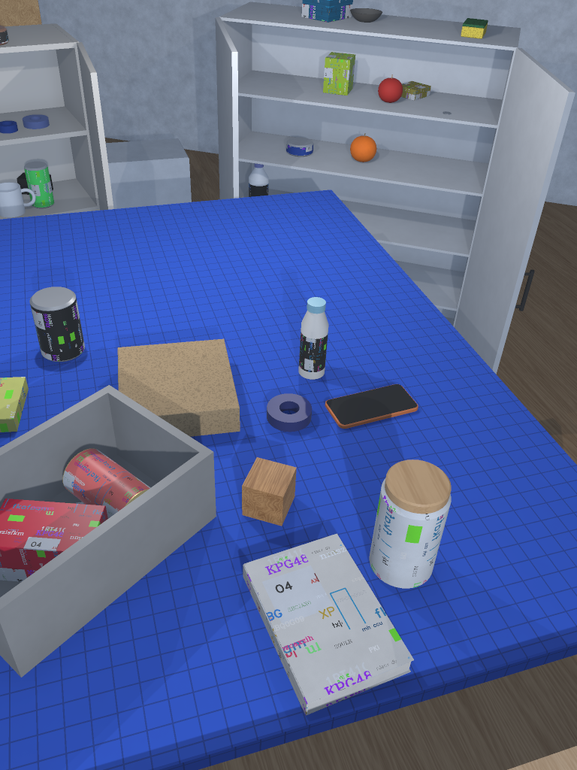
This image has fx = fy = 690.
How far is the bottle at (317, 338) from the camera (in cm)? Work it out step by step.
Actual size ~ 4.3 cm
Edge pixels: (301, 337), (327, 339)
Size in pixels = sqrt((327 - 301)**2 + (339 - 337)**2) = 26 px
Distance = focal length * actual size / size in pixels = 690 * 4.3 / 26 = 114.1 cm
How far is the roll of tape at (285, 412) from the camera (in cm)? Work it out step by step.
Actual size ~ 6.9 cm
Edge pixels: (267, 412), (311, 412)
Size in pixels = 311 - 267 = 44 px
Distance = focal length * actual size / size in pixels = 690 * 6.9 / 44 = 108.2 cm
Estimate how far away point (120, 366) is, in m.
1.101
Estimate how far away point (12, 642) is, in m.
0.704
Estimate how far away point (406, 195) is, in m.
2.300
